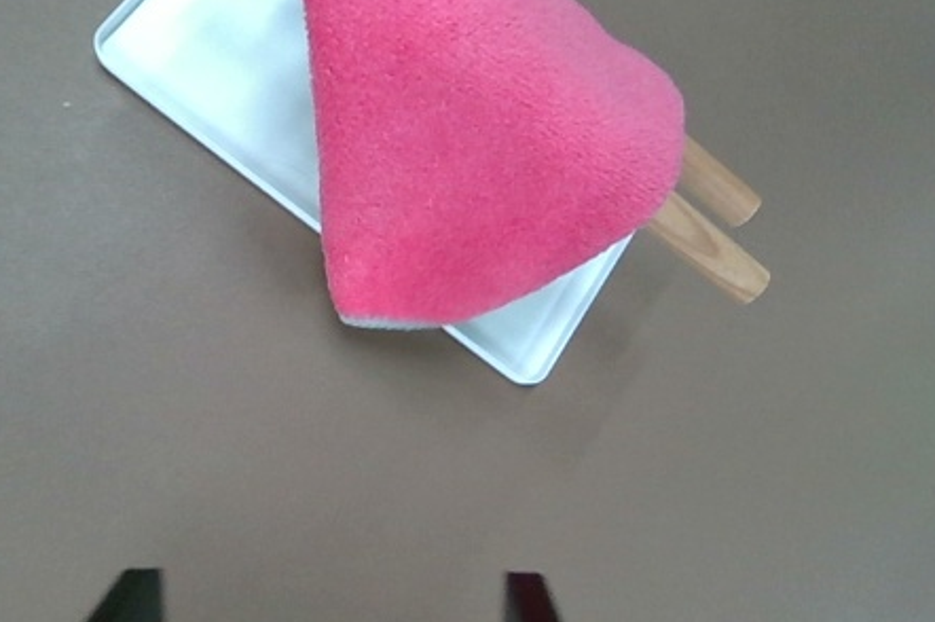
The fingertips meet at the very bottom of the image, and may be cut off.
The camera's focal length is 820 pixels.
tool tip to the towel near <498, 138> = 141 millimeters
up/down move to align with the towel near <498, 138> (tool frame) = 101 millimeters up
